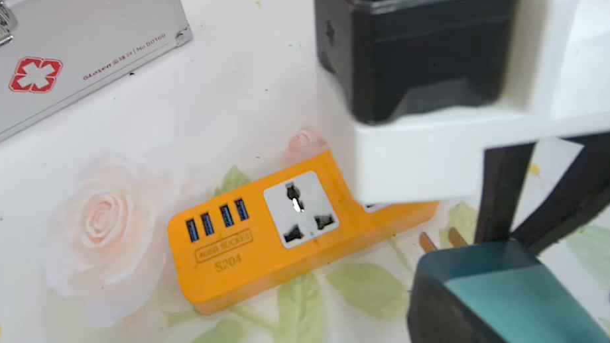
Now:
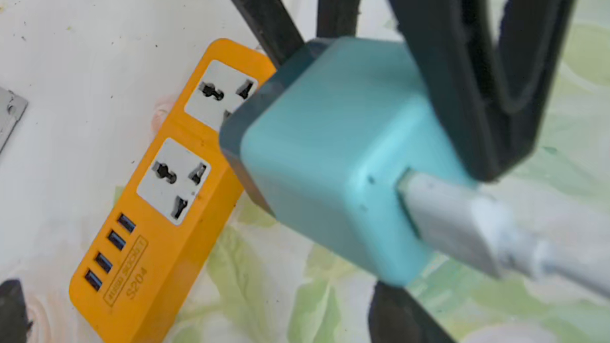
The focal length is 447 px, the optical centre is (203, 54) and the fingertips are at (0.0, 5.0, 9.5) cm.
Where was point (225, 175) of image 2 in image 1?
[345, 240]
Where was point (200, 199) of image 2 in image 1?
[315, 243]
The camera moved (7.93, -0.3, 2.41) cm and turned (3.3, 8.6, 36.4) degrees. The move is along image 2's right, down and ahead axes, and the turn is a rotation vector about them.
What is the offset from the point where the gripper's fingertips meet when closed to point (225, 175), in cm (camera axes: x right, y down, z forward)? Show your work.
Match in image 1: (345, 240)
Lens distortion: small
Without the rotation = (345, 240) rotated by (-3.3, -8.6, -36.4) degrees = (366, 161)
Disparity in x = 366 - 225 = 141 px
Pixels from centre = 366 - 203 = 163 px
Depth = (focal length * move right - pixels from centre * move ahead) / disparity = (447 * 7.93 - 163 * 2.41) / 141 = (3544.71 - 392.83) / 141 = 3151.88 / 141 = 22.4 cm
Right of the camera: about 1.1 cm
Down from the camera: about 5.6 cm
Offset = (right, down, depth) - fingertips = (1.1, 5.6, 22.4) - (0.0, 5.0, 9.5) = (1.1, 0.6, 12.9) cm
Between the fingers? no
